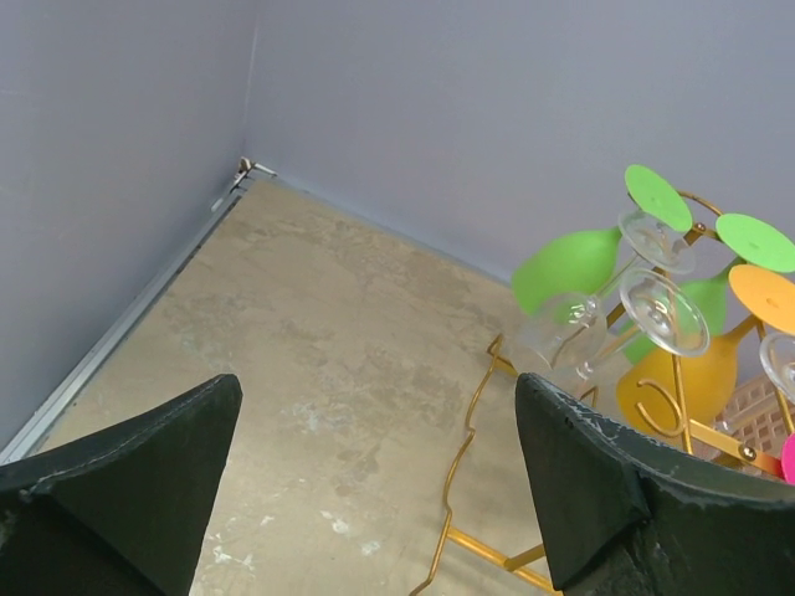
If we only count the gripper's forward direction, how far is the curled gold hook at (652, 384) from the fingertips?
A: 69 mm
B: 134 mm
A: 69 mm
Is the curled gold hook at (652, 384) leftward or rightward of the gripper?
A: left
B: right
B: right
